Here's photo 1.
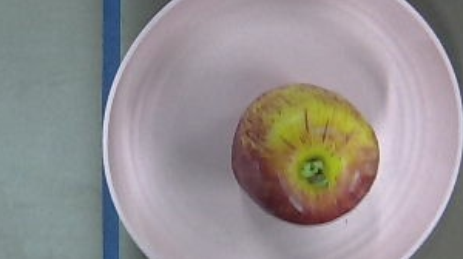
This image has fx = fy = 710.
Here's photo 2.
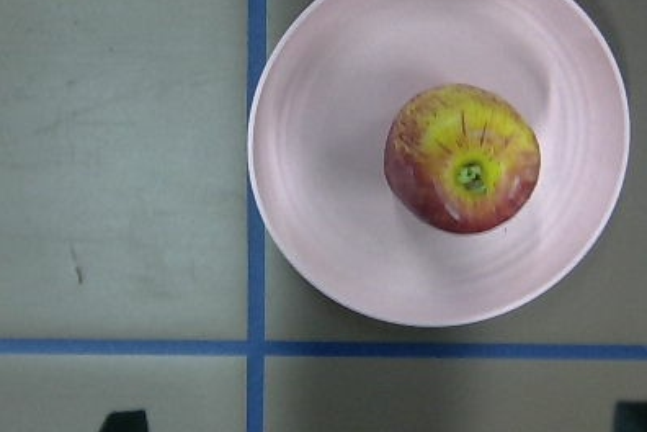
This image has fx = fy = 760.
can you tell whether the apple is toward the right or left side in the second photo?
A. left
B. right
B.
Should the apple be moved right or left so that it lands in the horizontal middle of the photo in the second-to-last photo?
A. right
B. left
B.
